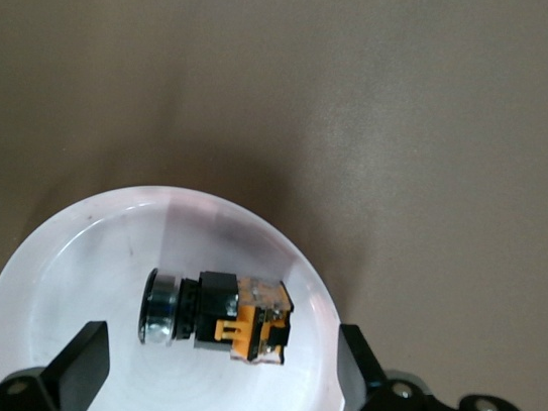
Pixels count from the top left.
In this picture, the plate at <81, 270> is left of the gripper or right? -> left
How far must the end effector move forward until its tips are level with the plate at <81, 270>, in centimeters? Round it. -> 5
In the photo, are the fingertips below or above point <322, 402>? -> above
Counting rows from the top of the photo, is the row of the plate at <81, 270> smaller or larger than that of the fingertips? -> smaller
